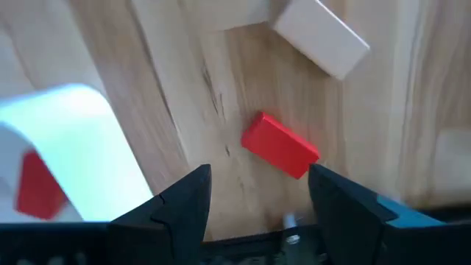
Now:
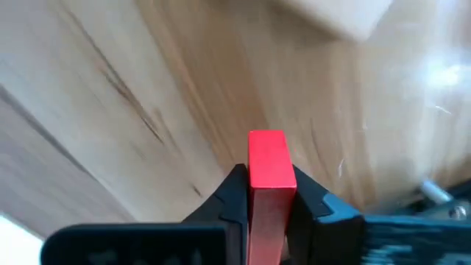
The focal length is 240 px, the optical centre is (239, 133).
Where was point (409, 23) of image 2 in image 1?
[379, 77]
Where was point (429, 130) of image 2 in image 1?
[396, 156]
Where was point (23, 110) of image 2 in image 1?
[157, 76]
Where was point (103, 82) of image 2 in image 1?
[198, 71]
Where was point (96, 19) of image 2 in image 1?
[207, 41]
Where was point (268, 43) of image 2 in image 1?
[289, 70]
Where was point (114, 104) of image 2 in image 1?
[200, 84]
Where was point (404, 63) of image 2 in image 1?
[375, 102]
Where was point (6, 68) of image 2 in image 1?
[160, 55]
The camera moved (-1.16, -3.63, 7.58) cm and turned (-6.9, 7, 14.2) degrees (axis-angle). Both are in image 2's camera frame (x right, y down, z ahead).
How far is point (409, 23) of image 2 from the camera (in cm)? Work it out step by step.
In image 1: (379, 77)
Lens distortion: small
Corrected for the turn = (379, 77) rotated by (6.9, -7, -14.2) degrees = (327, 21)
Disparity in x = 327 - 409 = -82 px
Pixels from centre = 327 - 239 = 88 px
Depth = (focal length * move right - pixels from centre * move ahead) / disparity = (240 * (-1.16) - 88 * 7.58) / (-82) = (-278.4 - 667.04) / (-82) = -945.44 / (-82) = 11.5 cm
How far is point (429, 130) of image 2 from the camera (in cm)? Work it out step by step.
In image 1: (396, 156)
Lens distortion: small
Corrected for the turn = (396, 156) rotated by (6.9, -7, -14.2) degrees = (355, 93)
Disparity in x = 355 - 429 = -74 px
Pixels from centre = 355 - 239 = 116 px
Depth = (focal length * move right - pixels from centre * move ahead) / disparity = (240 * (-1.16) - 116 * 7.58) / (-74) = (-278.4 - 879.28) / (-74) = -1157.68 / (-74) = 15.6 cm
